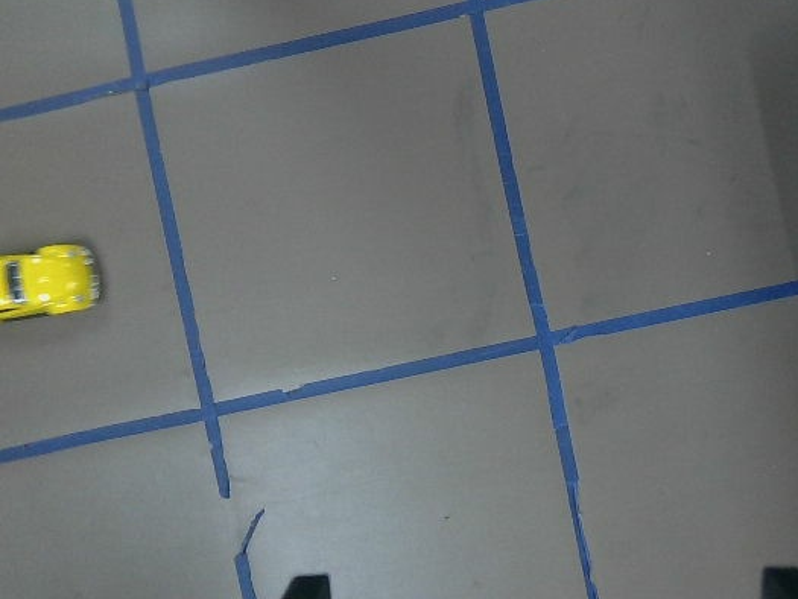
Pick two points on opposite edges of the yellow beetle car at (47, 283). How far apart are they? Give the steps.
Actual size ~ 4.6 cm
Endpoints: (43, 248), (51, 314)
Apparent size = sqrt((51 - 43)**2 + (314 - 248)**2) = 66 px
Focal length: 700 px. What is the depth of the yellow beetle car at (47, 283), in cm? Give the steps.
Distance = focal length * actual size / apparent size = 700 * 4.6 / 66 = 48.8 cm
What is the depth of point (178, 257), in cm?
50.5
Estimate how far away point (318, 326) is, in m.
0.51
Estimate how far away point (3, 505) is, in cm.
51.4
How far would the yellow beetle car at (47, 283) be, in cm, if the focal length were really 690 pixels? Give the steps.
Distance = focal length * actual size / apparent size = 690 * 4.6 / 66 = 48.1 cm
